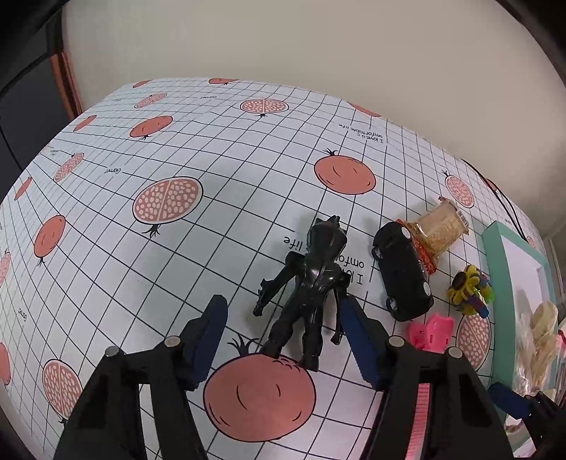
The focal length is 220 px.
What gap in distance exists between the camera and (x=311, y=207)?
0.19m

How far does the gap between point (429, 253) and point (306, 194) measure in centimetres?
12.2

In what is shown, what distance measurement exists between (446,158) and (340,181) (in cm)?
25.2

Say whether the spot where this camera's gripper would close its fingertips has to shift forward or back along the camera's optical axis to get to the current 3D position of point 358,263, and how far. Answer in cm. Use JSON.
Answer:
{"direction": "forward", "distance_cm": 3.1}

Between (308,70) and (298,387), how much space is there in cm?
49.0

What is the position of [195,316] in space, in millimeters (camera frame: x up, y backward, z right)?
(-49, -131, -57)

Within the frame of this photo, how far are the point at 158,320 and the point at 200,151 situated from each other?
18.1cm

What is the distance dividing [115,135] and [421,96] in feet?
1.79

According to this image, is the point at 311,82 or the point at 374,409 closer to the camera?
the point at 374,409

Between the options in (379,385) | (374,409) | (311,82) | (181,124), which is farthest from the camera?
(311,82)

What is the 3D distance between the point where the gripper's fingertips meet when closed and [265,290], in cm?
1.2

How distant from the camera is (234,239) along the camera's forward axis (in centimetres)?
16.4

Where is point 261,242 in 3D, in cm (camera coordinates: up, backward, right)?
(0.0, -16.4, -1.6)

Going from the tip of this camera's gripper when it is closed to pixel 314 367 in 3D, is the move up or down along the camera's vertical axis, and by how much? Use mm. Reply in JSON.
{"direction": "down", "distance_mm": 34}

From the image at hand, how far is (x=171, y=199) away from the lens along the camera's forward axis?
0.18 m

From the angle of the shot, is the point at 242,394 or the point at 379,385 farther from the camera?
the point at 242,394

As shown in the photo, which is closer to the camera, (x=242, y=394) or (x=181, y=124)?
(x=242, y=394)

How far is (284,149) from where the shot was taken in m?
0.23

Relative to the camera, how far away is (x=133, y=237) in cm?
15.6

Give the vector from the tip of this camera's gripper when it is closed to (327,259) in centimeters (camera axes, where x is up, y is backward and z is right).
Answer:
(2.5, -0.2, 2.8)

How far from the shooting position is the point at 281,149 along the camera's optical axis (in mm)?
226

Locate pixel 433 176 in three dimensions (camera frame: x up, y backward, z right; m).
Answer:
(0.093, -0.239, 0.211)

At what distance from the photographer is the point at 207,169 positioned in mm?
202

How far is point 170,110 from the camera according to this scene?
0.911ft

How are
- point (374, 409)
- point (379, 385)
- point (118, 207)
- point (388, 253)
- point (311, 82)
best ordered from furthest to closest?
point (311, 82) → point (118, 207) → point (388, 253) → point (374, 409) → point (379, 385)

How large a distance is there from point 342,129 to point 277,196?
16.7 cm

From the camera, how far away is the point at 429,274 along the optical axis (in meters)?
0.15
